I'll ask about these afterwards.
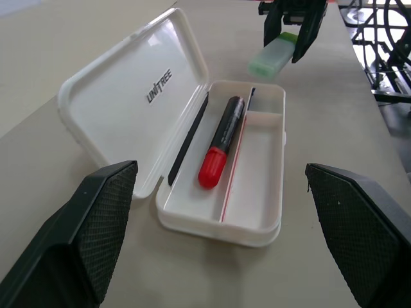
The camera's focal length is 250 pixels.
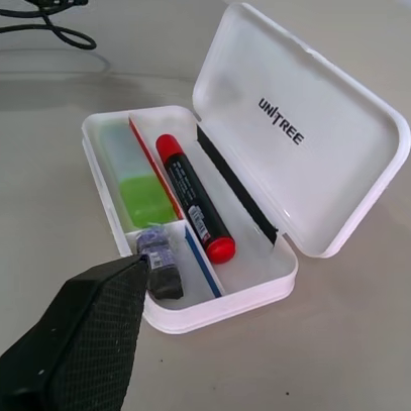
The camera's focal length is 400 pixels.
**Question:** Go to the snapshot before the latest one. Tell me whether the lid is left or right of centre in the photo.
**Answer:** Left.

